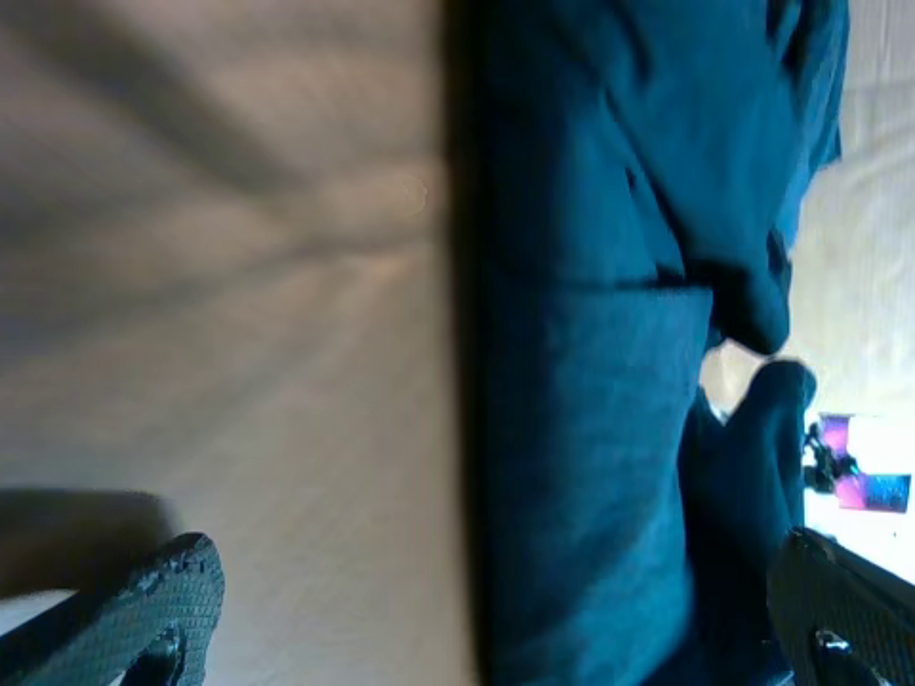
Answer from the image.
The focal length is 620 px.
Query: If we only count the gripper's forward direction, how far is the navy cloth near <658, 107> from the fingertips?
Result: 10.1cm
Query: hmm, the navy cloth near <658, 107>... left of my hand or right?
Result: right
